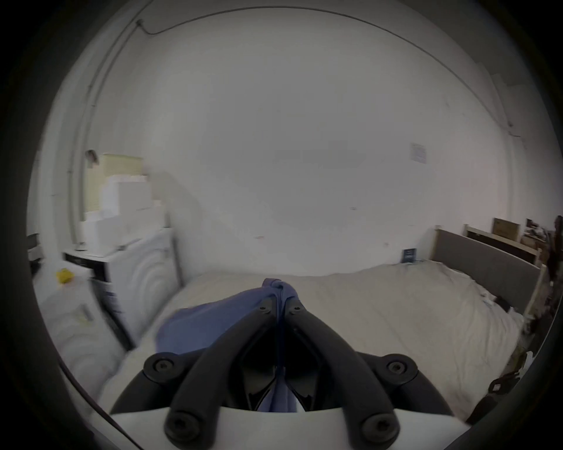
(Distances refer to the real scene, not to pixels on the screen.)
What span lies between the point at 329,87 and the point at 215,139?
0.900 metres

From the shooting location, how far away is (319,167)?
3.368 ft

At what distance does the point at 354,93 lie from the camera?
36.40 inches

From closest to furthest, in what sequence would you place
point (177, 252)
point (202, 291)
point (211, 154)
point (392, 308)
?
point (392, 308)
point (202, 291)
point (211, 154)
point (177, 252)

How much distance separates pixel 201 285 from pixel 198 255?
0.259 metres

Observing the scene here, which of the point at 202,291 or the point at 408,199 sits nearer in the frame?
the point at 202,291

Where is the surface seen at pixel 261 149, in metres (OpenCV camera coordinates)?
(-0.128, -0.481, 0.984)

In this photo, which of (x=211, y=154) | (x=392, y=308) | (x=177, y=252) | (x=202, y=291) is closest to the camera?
(x=392, y=308)

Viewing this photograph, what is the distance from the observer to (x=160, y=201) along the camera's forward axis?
3.297 feet

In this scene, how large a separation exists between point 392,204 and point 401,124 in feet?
2.305

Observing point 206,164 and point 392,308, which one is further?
point 206,164

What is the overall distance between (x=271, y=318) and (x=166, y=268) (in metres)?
1.085

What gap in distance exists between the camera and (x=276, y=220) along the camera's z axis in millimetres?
1077

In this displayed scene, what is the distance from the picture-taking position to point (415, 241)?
118.8 centimetres

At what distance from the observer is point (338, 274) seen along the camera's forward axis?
1.098 m

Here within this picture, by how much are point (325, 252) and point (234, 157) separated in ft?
2.915

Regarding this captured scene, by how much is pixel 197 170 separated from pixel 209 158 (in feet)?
0.356

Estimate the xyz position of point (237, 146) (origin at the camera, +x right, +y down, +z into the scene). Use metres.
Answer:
(-0.283, -0.512, 0.970)

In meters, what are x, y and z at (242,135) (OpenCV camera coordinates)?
(-0.252, -0.580, 0.958)

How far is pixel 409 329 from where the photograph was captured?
49.2 centimetres

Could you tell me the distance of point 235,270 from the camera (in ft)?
3.692

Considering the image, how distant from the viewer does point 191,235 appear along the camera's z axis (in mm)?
1068

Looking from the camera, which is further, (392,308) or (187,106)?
(187,106)
